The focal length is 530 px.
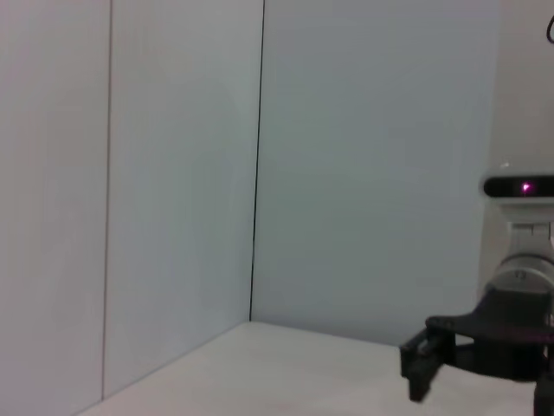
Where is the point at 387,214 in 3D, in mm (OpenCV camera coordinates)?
(190, 6, 865)

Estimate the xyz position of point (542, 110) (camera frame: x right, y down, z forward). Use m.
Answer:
(0.825, -0.305, 1.621)

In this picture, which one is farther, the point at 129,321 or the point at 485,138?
the point at 485,138

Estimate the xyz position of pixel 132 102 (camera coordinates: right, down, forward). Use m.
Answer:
(-0.158, -0.123, 0.604)

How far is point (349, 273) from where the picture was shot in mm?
891

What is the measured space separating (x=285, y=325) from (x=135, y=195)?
42.3cm

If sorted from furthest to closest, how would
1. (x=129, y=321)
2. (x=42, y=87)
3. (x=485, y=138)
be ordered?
(x=485, y=138) > (x=129, y=321) > (x=42, y=87)

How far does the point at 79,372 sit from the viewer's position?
56.2cm

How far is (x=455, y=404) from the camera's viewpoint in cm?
65.8

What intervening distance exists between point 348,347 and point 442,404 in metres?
0.204

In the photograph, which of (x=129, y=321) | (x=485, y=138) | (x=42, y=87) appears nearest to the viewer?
(x=42, y=87)

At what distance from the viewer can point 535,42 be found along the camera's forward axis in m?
1.627

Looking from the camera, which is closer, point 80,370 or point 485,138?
point 80,370

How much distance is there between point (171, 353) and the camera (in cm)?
73.1

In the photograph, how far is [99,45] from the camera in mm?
546

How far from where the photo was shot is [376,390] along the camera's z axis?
68.5cm

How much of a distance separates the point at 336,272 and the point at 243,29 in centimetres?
42.8

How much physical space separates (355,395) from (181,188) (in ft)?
1.148

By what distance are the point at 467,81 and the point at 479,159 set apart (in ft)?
0.398

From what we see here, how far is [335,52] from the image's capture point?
34.75 inches

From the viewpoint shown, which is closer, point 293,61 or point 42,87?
point 42,87

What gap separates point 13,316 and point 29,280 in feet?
0.113

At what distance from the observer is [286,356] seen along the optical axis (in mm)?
785
